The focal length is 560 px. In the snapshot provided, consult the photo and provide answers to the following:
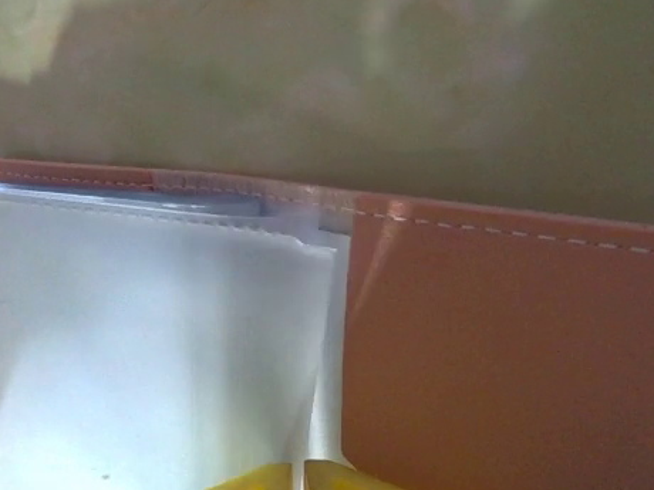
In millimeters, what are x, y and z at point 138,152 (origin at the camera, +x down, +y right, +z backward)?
(-18, -36, -104)

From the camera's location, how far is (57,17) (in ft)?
0.348

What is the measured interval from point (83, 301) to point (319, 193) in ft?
0.169

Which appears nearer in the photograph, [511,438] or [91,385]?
[511,438]

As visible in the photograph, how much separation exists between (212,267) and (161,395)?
0.093 ft

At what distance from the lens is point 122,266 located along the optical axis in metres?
0.097

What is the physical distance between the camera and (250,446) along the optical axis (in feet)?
0.309

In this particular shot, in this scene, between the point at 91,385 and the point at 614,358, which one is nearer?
the point at 614,358

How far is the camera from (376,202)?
8.4 centimetres

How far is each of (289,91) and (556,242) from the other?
4.5 cm

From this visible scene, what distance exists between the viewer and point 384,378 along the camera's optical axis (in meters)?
0.087

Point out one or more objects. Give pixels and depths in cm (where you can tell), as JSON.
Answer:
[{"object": "leather", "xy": [539, 385], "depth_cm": 7.8}, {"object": "clear sleeve", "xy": [151, 355]}]

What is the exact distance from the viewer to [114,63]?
0.334 ft

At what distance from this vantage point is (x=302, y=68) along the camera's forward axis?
8.5 cm

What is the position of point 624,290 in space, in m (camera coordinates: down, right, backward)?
(0.006, 0.037, -0.071)

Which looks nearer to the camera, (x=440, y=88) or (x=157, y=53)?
(x=440, y=88)

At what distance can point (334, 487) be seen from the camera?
78mm

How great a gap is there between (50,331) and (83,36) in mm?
59
